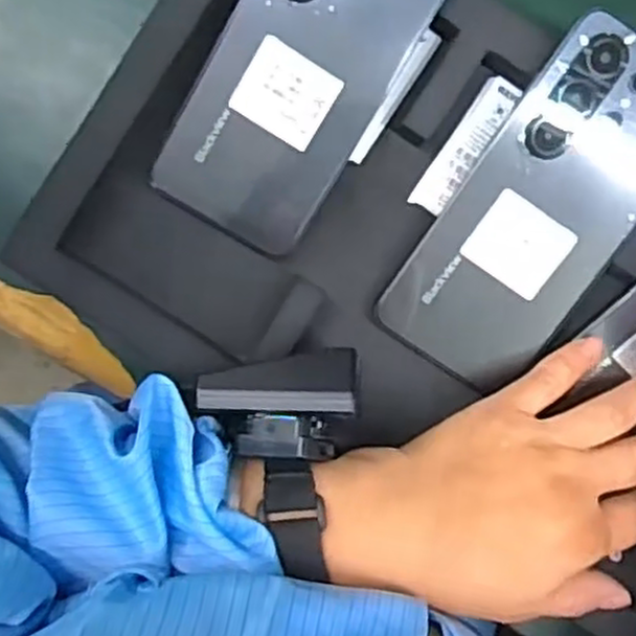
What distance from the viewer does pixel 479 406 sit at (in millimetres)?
355

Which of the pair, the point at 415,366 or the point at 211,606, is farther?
the point at 415,366

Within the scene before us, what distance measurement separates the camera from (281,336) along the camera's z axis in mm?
356

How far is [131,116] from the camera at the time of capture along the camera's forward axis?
347mm

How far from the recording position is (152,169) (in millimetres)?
353

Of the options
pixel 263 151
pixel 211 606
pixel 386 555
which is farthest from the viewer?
pixel 263 151

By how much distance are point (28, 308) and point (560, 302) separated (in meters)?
0.254

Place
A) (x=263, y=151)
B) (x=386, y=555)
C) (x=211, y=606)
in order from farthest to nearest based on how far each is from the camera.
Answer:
1. (x=263, y=151)
2. (x=386, y=555)
3. (x=211, y=606)

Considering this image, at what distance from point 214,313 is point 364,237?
3.17 inches

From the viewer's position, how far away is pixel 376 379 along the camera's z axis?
37.7 cm

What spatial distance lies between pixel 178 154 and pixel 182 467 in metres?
0.143

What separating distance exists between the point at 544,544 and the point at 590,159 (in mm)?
167

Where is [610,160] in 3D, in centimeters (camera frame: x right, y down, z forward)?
(12.9, -7.0, 35.1)

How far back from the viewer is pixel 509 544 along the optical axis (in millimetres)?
325

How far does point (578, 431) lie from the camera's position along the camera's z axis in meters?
0.345

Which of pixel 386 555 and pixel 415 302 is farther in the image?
pixel 415 302

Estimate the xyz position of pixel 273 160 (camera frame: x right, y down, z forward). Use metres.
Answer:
(-0.021, -0.072, 0.356)

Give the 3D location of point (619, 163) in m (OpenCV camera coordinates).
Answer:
(0.134, -0.069, 0.352)

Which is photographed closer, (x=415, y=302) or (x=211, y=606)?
(x=211, y=606)

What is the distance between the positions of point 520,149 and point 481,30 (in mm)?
57

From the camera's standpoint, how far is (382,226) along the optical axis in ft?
1.239

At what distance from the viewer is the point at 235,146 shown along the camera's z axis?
0.354 meters

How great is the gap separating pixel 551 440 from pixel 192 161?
0.201m
